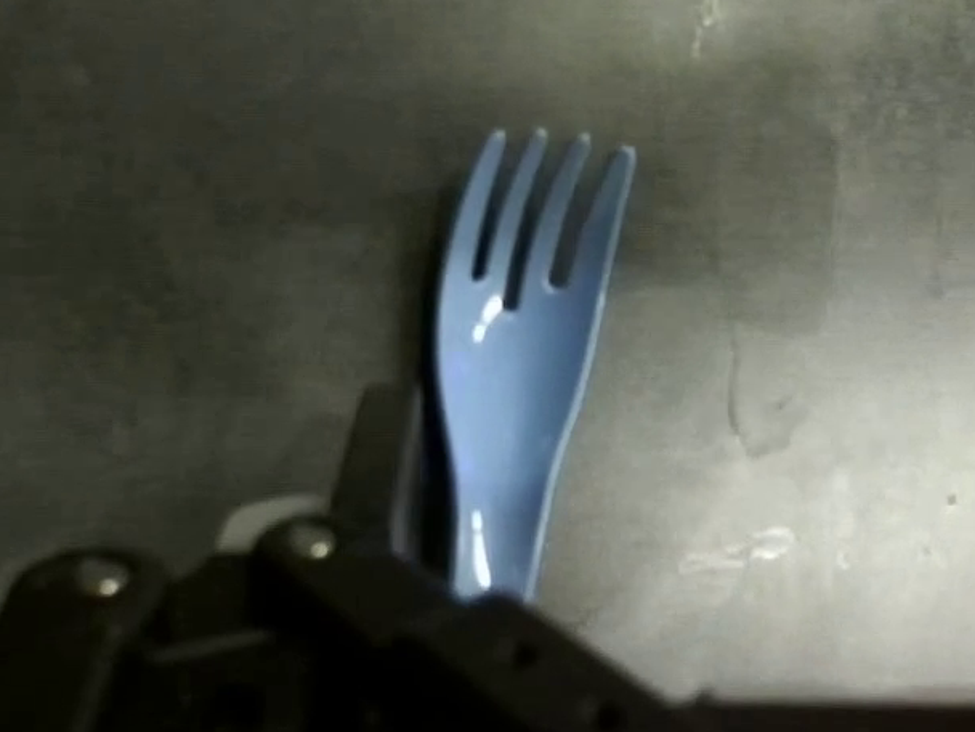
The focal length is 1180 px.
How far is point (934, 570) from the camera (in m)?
0.226
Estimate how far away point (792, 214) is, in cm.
20.2
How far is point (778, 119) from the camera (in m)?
0.198
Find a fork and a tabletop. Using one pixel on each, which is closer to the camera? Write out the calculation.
Fork: at (515, 360), depth: about 18.8 cm
Tabletop: at (60, 58), depth: about 16.1 cm
Depths: 16.1 < 18.8
Closer to the camera: tabletop
